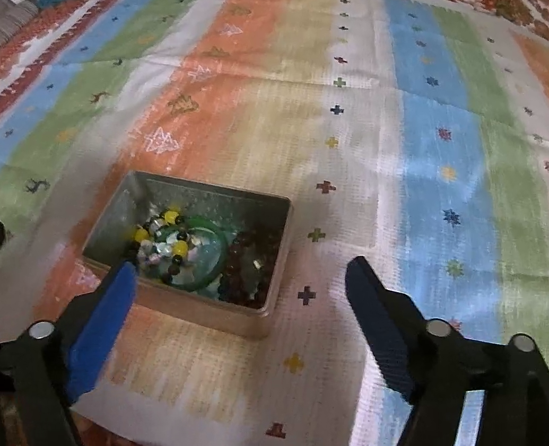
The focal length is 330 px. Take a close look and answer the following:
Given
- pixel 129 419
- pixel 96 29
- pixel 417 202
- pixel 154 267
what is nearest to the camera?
pixel 129 419

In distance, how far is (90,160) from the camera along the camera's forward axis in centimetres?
32.7

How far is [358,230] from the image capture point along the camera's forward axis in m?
0.289

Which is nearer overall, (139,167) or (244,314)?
(244,314)

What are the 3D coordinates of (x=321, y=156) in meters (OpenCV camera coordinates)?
(0.050, -0.069, 0.339)

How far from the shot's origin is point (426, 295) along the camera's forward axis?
0.859 feet

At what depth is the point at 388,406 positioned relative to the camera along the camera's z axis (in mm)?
207

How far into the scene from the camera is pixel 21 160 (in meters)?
0.329

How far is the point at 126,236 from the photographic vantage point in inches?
10.55

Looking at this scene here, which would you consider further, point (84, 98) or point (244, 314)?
point (84, 98)

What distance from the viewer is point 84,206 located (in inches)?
11.59

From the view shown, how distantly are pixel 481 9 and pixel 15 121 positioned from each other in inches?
40.67

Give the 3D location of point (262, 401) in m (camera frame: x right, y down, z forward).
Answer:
(-0.006, 0.130, 0.211)

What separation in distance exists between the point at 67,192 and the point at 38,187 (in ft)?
0.165

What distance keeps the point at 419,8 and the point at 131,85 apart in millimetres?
597

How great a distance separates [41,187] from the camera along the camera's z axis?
0.308 meters

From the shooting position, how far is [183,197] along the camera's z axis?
26.9 cm

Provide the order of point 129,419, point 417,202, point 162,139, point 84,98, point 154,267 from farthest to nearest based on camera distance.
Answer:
point 84,98 > point 162,139 > point 417,202 > point 154,267 > point 129,419

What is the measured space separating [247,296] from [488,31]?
0.737 meters

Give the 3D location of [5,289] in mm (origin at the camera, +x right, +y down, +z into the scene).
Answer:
(-262, 77, 238)

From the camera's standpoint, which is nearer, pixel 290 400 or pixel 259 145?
pixel 290 400

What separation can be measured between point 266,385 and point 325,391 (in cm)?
4.3

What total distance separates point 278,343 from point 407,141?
0.260 meters
